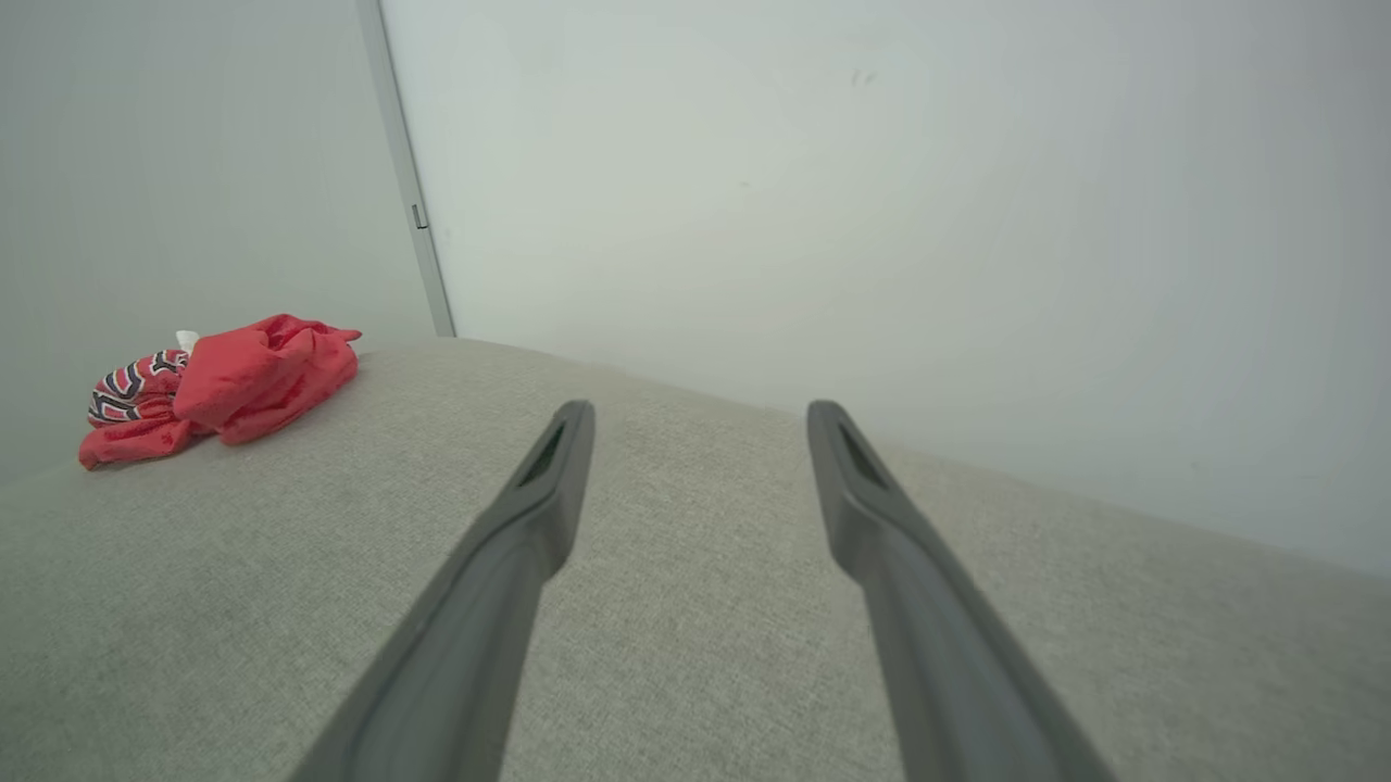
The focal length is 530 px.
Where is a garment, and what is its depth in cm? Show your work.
Position in the image: (267, 367)
Edges: (202, 338), (234, 444)
Size in the image = sqrt((234 - 202)**2 + (444 - 338)**2) = 111 px
True size ~ 8.2 cm
Depth = focal length * true size / size in the image = 530 * 8.2 / 111 = 39.2 cm
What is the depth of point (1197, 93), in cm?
35.0
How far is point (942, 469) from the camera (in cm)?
36.7
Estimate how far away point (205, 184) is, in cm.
60.6
